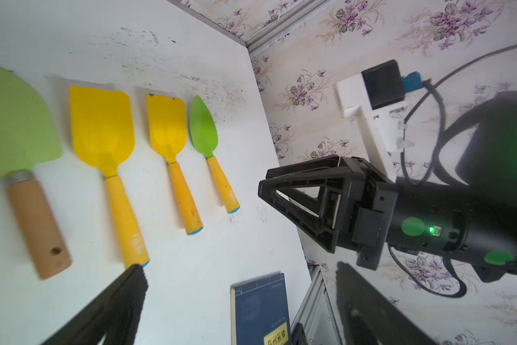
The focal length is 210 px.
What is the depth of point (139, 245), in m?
0.24
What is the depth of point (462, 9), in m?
0.48
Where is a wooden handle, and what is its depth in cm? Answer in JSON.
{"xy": [42, 235], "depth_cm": 17.7}
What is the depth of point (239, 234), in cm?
42.1
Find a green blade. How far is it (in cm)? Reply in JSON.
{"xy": [203, 131], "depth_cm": 40.1}
